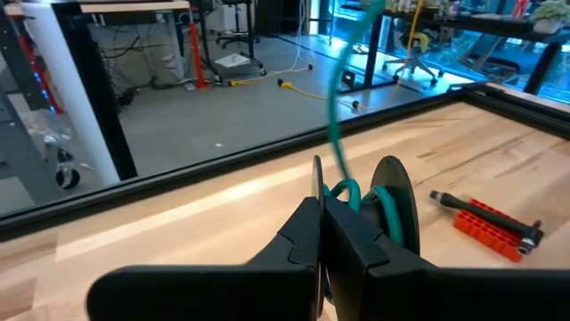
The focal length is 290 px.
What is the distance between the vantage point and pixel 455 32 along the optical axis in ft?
9.662

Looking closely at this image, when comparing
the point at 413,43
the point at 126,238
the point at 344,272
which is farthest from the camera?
the point at 413,43

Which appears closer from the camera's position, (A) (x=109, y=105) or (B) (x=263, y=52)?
(A) (x=109, y=105)

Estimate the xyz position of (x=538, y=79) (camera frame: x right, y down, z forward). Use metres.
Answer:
(1.559, -0.519, 1.773)

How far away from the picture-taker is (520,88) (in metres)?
2.505

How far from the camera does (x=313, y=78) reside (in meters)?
3.389

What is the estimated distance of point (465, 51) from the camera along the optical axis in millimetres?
2922

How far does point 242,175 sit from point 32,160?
3.189 ft

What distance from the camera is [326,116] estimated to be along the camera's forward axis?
2.541 metres

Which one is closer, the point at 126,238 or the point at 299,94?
the point at 126,238

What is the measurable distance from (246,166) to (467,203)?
0.274m

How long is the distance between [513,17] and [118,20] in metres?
2.954

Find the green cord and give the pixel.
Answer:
[335,130]

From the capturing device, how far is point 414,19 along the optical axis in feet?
6.665

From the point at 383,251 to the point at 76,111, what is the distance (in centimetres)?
138.7

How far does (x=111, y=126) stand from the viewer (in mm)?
1243

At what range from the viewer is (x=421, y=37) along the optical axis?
10.302 ft

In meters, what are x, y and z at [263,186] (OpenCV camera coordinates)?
(-0.031, 0.030, 0.368)
